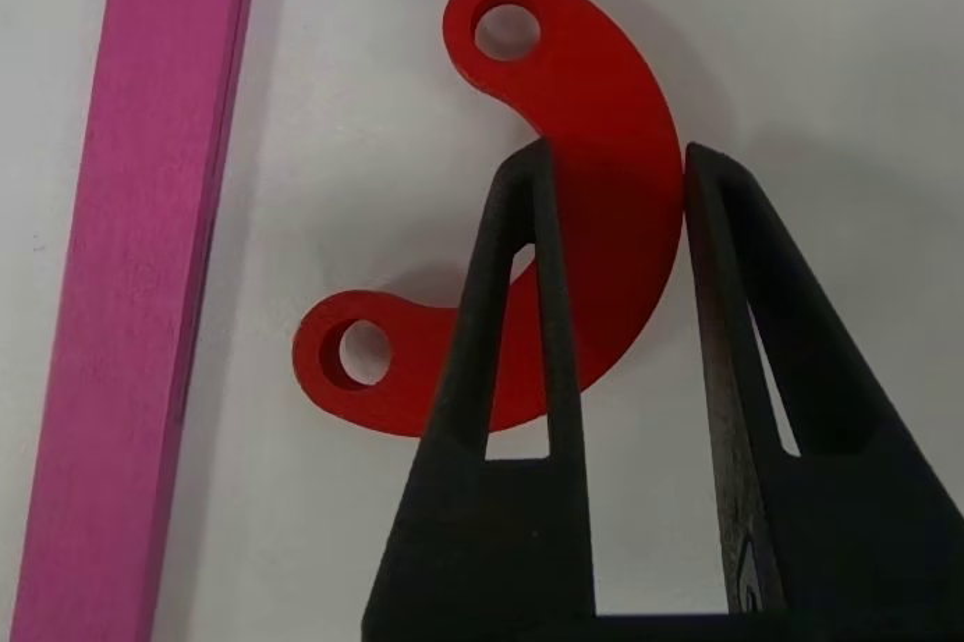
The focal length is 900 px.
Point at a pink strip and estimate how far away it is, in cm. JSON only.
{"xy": [174, 7], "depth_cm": 12.8}
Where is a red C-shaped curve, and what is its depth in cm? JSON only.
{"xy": [577, 88], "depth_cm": 12.1}
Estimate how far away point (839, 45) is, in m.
0.139
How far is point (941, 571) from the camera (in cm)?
6.9
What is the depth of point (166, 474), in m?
0.132
